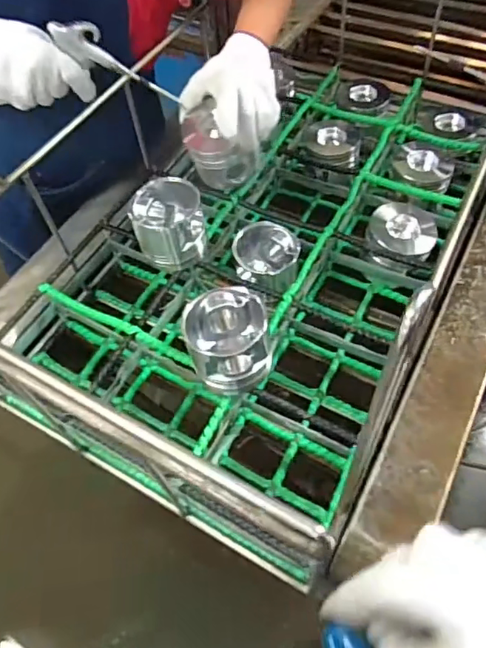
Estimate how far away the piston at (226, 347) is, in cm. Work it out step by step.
Endpoints: (226, 287), (226, 394)
Real size ≈ 12.4 cm
Size in pixels = 394 - 287 = 107 px
Focal length ≈ 530 px
Distance from the camera = focal length × real size / size in pixels = 530 × 12.4 / 107 = 61.4 cm
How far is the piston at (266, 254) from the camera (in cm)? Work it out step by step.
Endpoints: (268, 221), (268, 294)
Real size ≈ 10.7 cm
Size in pixels = 294 - 221 = 73 px
Distance from the camera = focal length × real size / size in pixels = 530 × 10.7 / 73 = 77.7 cm
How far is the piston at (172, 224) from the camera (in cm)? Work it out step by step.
Endpoints: (167, 176), (167, 271)
Real size ≈ 12.9 cm
Size in pixels = 271 - 176 = 95 px
Distance from the camera = focal length × real size / size in pixels = 530 × 12.9 / 95 = 72.0 cm
